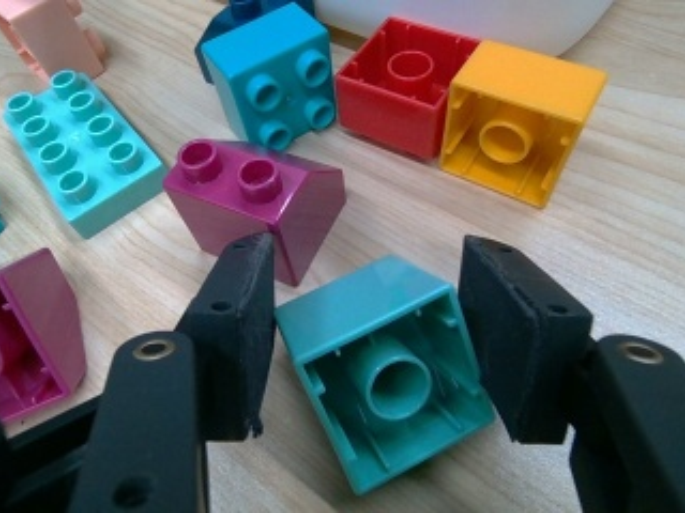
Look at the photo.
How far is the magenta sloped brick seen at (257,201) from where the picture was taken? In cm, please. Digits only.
10.2
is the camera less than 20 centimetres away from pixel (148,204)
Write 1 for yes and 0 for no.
1
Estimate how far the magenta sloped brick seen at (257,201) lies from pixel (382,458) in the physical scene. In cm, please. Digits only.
5.8
